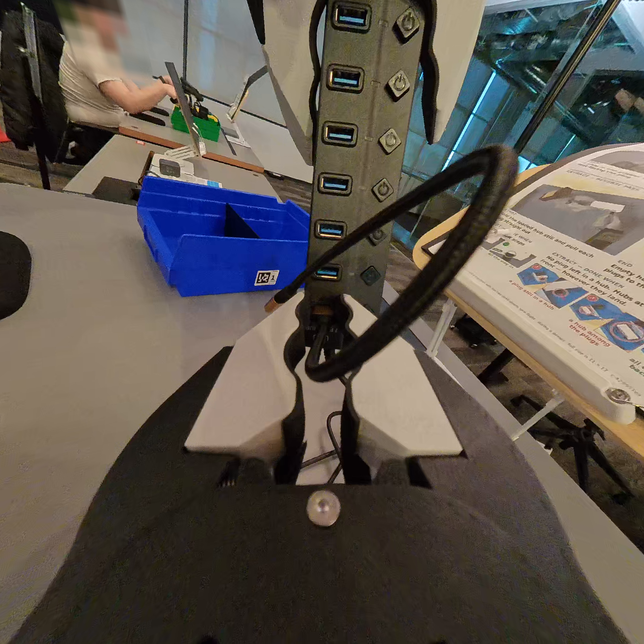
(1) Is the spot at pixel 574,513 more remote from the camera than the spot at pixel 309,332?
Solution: yes
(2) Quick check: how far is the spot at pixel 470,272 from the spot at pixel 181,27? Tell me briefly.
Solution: Just about 525.1 cm.
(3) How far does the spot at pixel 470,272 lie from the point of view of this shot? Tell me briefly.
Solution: Maybe 31.0 cm.
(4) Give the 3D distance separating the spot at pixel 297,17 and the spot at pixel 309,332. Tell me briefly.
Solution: Around 14.2 cm.
